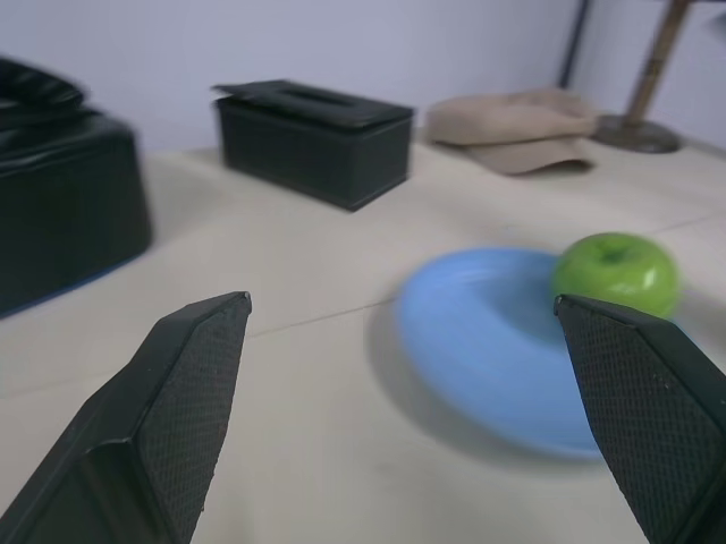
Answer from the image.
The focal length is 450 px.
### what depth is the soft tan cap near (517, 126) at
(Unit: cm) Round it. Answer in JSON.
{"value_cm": 56}

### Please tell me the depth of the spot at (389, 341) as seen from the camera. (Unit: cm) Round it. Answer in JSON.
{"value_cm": 30}

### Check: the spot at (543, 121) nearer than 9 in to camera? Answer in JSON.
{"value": false}

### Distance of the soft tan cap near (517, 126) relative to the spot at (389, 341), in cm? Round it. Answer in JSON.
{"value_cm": 39}

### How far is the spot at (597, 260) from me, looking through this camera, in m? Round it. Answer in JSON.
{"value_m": 0.29}

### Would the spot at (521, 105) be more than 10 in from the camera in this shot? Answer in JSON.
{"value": true}

